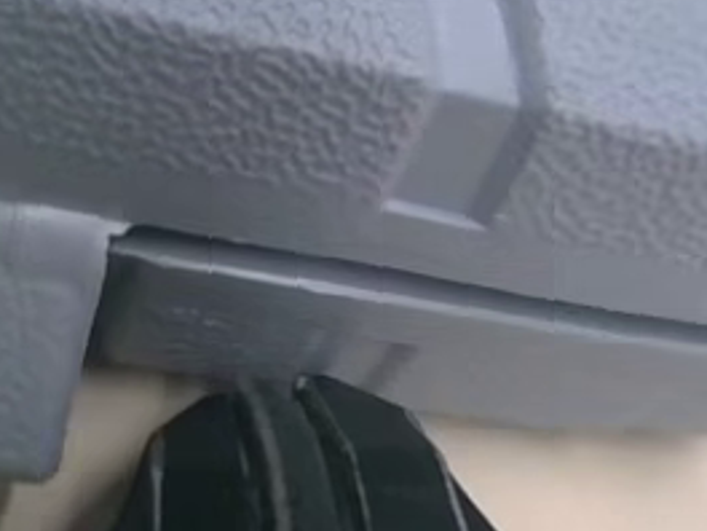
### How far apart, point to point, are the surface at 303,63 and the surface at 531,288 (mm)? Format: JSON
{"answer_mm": 32}

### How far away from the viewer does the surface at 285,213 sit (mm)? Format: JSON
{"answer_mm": 77}

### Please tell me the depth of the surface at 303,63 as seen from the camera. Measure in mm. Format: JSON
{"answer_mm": 67}

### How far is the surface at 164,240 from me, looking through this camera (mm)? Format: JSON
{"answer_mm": 79}

